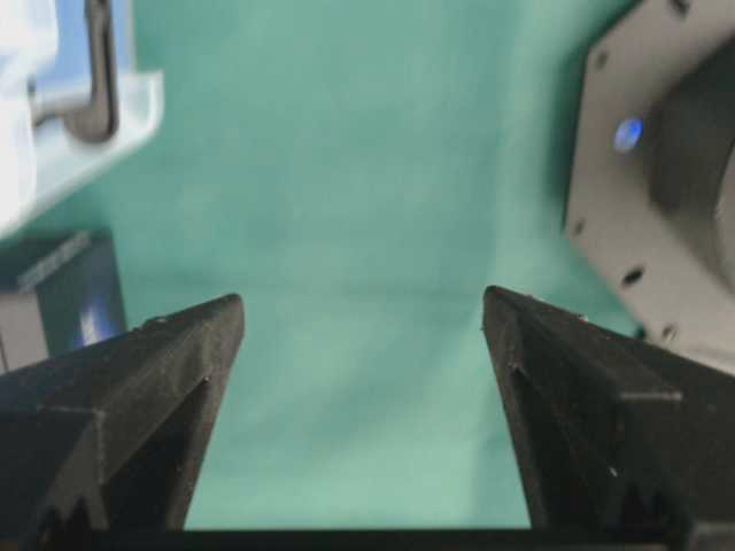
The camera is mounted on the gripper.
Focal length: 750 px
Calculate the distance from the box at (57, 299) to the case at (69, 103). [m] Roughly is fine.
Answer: Around 0.11 m.
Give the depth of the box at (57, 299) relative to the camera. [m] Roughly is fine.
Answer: 0.35 m from the camera.
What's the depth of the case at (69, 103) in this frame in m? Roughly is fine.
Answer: Roughly 0.28 m.
